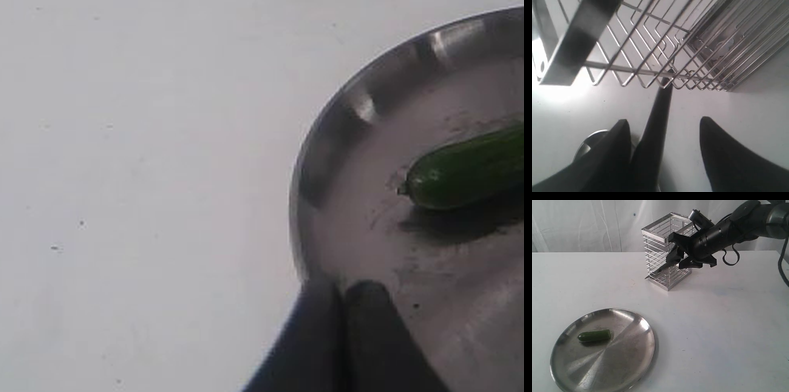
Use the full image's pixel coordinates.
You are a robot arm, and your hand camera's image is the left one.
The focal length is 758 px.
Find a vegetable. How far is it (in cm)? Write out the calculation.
Position in the image: (501, 156)
Opposite edges: (487, 133), (507, 193)
Size in the image = √((507 − 487)² + (193 − 133)²) = 63 px
True size ≈ 2.6 cm
Depth = focal length × true size / size in the image = 758 × 2.6 / 63 = 31.3 cm
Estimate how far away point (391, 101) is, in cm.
36.7
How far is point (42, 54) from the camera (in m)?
0.426
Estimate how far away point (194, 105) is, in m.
0.380
